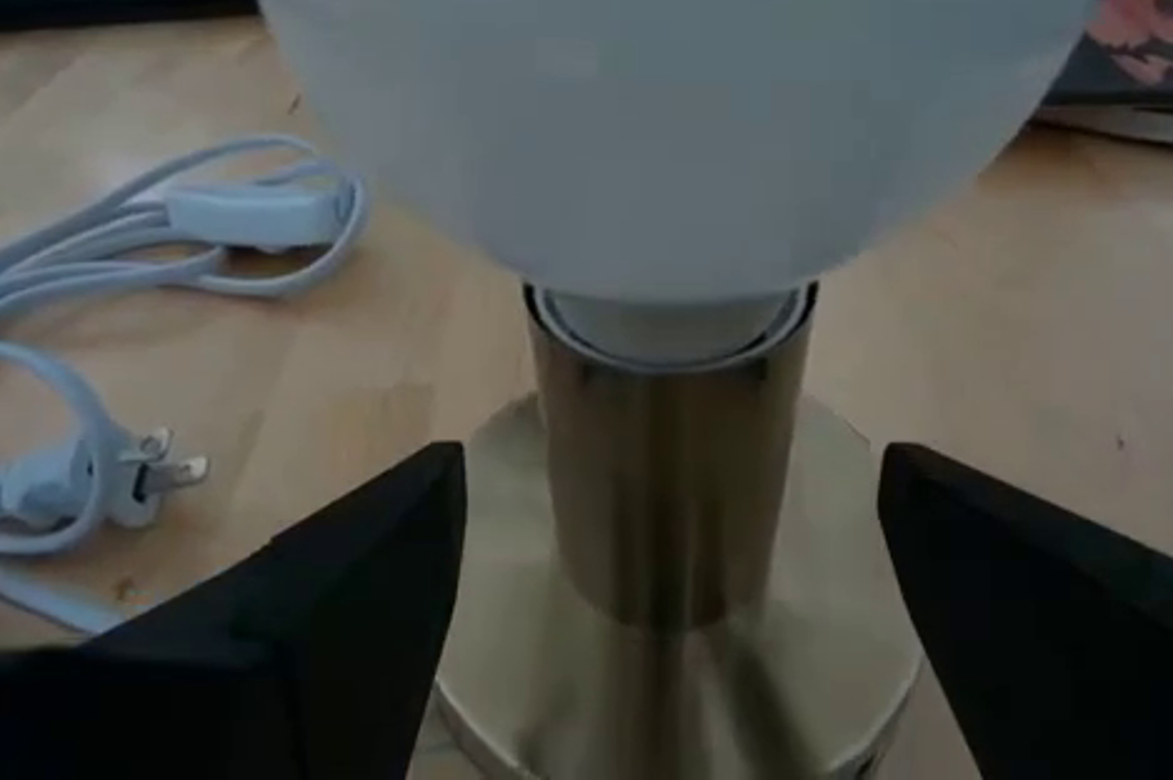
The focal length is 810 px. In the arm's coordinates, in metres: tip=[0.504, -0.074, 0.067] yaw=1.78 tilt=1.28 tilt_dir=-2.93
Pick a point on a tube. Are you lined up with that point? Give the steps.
Tube: at (666, 506)
Spot straight below the gripper: (670, 479)
Offset right in the picture: about 0.000 m
Offset up in the picture: about -0.001 m
Picture right, in the arm's axes = (cos(yaw), sin(yaw)) = (cos(1.78), sin(1.78)) = (-0.208, 0.978)
Picture up, in the arm's axes = (-sin(yaw), cos(yaw)) = (-0.978, -0.208)
Move = offset right * picture right + offset up * picture up = 0.000 * (-0.208, 0.978) + (-0.001) * (-0.978, -0.208) = (0.001, 0.000) m
New position = tip + move = (0.504, -0.074) + (0.001, 0.000) = (0.505, -0.074) m
Distance to move = sqrt(0.001^2 + 0.000^2) = 0.001 m
Lined up (within 0.02 m)? 0.001 < 0.02, so yes
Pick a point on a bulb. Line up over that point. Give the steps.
Bulb: at (691, 81)
Spot straight below the gripper: (670, 479)
Offset right in the picture: about -0.001 m
Offset up in the picture: about -0.020 m, after correcting for the viewing angle (in raw pixels, the point is above the landing spot)
Picture right, in the arm's axes = (cos(yaw), sin(yaw)) = (cos(1.78), sin(1.78)) = (-0.208, 0.978)
Picture up, in the arm's axes = (-sin(yaw), cos(yaw)) = (-0.978, -0.208)
Move = offset right * picture right + offset up * picture up = -0.001 * (-0.208, 0.978) + (-0.020) * (-0.978, -0.208) = (0.020, 0.003) m
New position = tip + move = (0.504, -0.074) + (0.020, 0.003) = (0.524, -0.071) m
Distance to move = sqrt(0.020^2 + 0.003^2) = 0.02022 m
Lined up to begin with (within 0.02 m)? 0.02022 >= 0.02, so no
